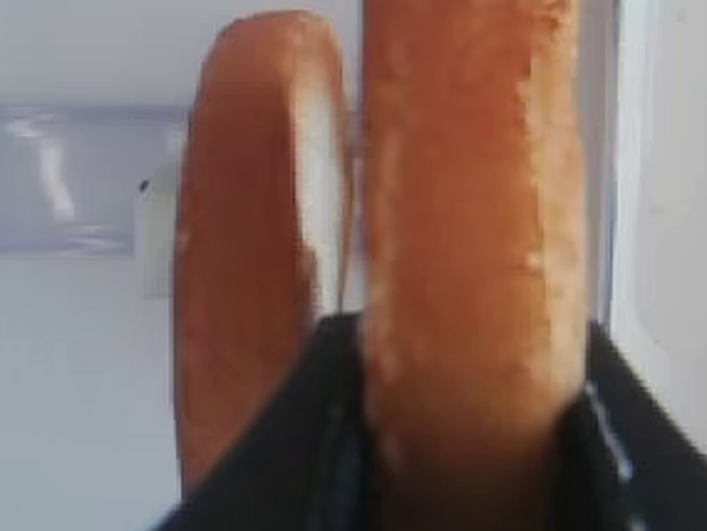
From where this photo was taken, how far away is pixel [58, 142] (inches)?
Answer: 10.5
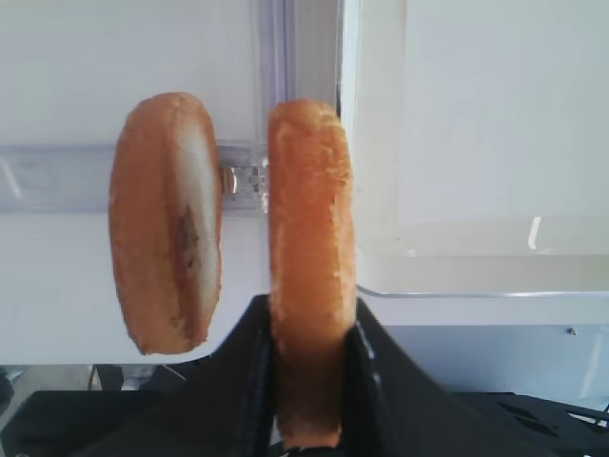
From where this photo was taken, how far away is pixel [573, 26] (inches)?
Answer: 8.0
